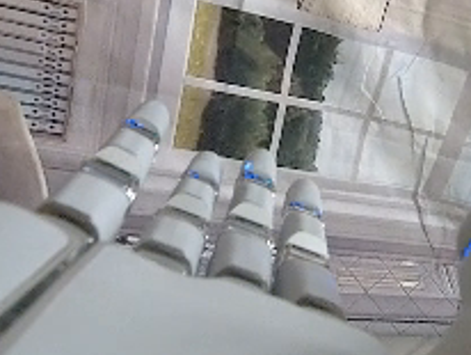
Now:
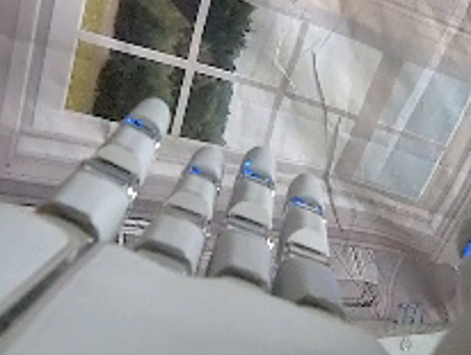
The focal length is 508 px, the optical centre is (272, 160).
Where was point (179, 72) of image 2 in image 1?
[272, 106]
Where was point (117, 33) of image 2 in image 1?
[217, 75]
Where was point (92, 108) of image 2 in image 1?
[197, 145]
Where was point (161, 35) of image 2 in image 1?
[255, 73]
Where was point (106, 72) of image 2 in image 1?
[208, 111]
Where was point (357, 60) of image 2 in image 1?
[442, 81]
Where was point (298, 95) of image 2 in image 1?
[385, 119]
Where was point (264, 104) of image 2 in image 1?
[352, 130]
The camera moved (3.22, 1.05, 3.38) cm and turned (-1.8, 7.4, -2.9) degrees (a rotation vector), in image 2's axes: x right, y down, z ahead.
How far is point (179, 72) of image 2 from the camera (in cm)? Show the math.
In image 1: (272, 106)
Lens distortion: small, but non-square pixels can throw off triangulation
Depth ≈ 59.5 cm
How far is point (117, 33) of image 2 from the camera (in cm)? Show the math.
In image 1: (217, 75)
Lens distortion: small, but non-square pixels can throw off triangulation
Depth ≈ 55.6 cm
